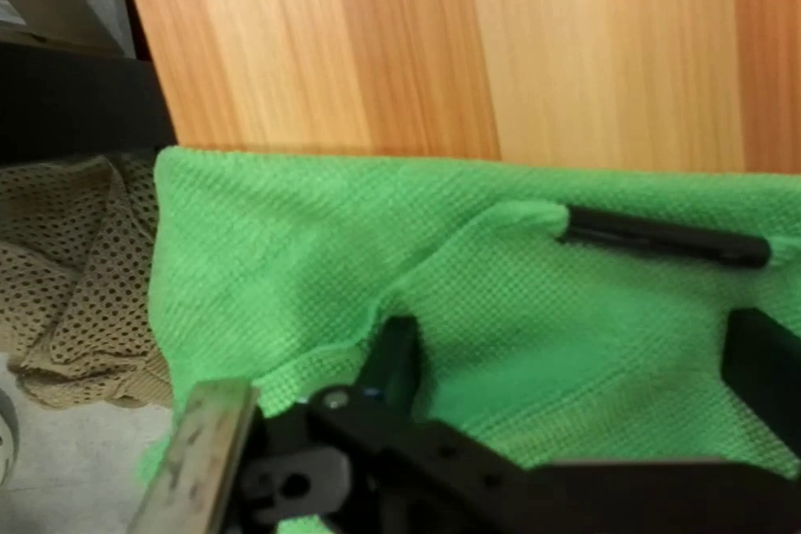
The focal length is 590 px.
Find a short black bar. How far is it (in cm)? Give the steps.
Location: (664, 237)
Opposite edges: (568, 223), (770, 255)
Size in the image = sqrt((770 - 568)^2 + (255 - 223)^2) = 205 px
True size ≈ 5.2 cm
Depth = focal length * true size / size in the image = 590 * 5.2 / 205 = 15.0 cm
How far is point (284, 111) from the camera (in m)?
0.154
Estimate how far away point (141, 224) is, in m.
0.643
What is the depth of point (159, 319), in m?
0.157
